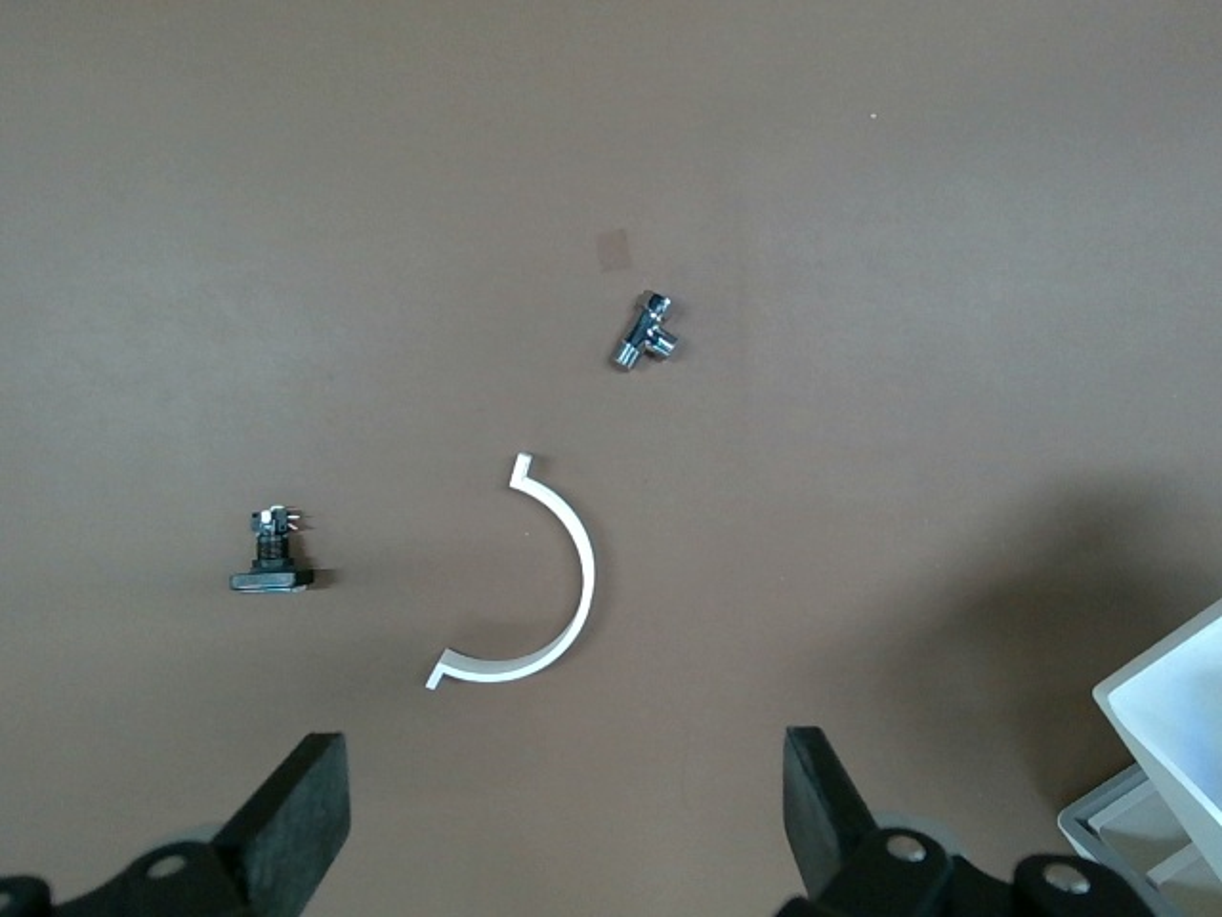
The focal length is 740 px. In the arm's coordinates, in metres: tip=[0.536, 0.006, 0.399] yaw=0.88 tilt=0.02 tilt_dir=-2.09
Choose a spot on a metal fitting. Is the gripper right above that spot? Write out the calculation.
Metal fitting: pixel (646, 335)
Where the gripper would land: (617, 499)
Gap right in the picture ≈ 0.024 m
Gap up in the picture ≈ 0.122 m
Picture right, in the arm's axes = (cos(yaw), sin(yaw)) = (cos(0.88), sin(0.88)) = (0.637, 0.771)
Picture up, in the arm's axes = (-sin(yaw), cos(yaw)) = (-0.771, 0.637)
Move = gap right × picture right + gap up × picture up = 0.024 × (0.637, 0.771) + 0.122 × (-0.771, 0.637) = (-0.079, 0.096) m
New position = tip + move = (0.536, 0.006) + (-0.079, 0.096) = (0.457, 0.102) m
Distance to move = √((-0.079)² + 0.096²) = 0.124 m
Lined up (within 0.02 m)? 0.124 ≥ 0.02, so no
